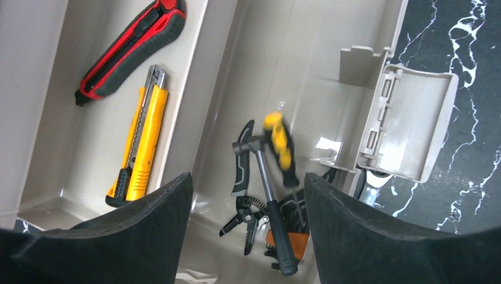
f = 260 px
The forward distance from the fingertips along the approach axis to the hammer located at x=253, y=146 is 13.0cm.
